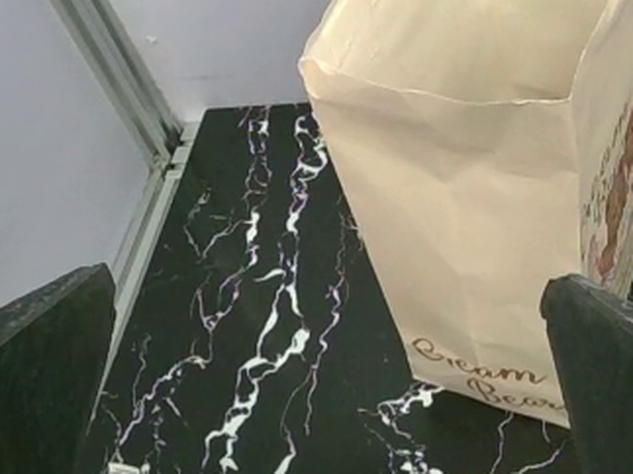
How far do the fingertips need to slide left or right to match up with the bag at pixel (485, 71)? It comes to 9.9 cm right.
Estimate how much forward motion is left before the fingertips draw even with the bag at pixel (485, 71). Roughly 31.8 cm.
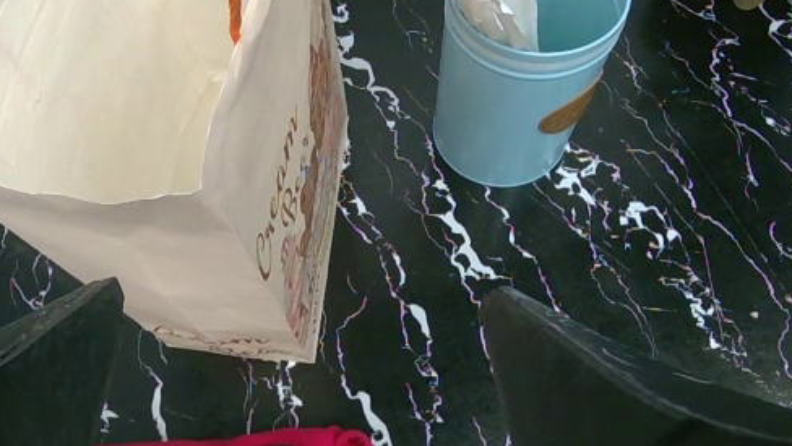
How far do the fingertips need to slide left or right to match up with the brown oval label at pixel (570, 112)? It comes to 17.0 cm right.
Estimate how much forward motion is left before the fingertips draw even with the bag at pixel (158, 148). Roughly 24.2 cm.
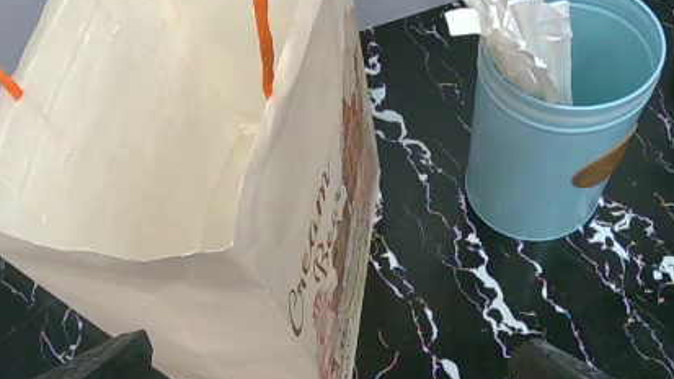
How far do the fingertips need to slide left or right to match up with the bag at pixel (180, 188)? It comes to 10.6 cm left.
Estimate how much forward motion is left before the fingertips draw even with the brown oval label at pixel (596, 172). Roughly 23.7 cm.
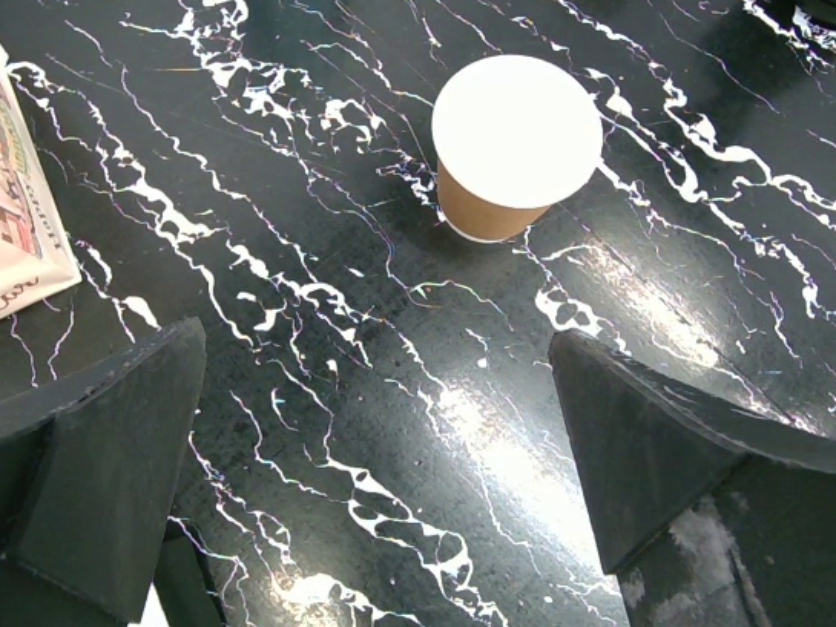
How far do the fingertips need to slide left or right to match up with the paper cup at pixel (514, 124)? It comes to 6.5 cm right.
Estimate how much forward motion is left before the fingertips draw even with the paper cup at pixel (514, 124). Roughly 17.2 cm.
